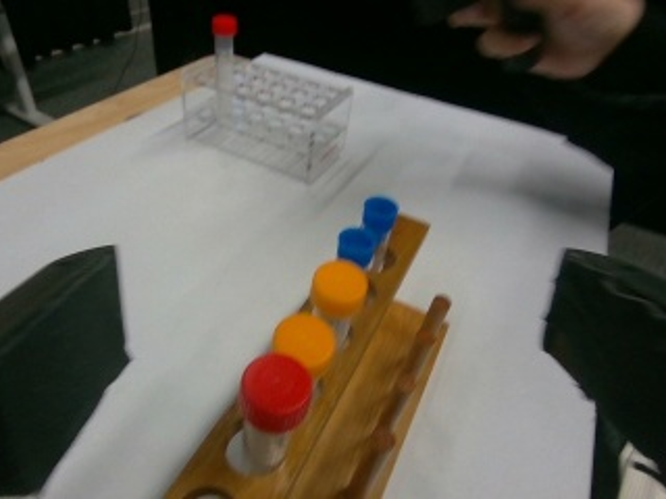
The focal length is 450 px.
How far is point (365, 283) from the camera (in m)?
0.171
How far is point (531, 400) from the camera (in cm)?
28.0
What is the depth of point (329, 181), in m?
0.451
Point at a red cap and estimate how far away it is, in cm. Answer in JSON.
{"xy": [277, 381], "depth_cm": 12.9}
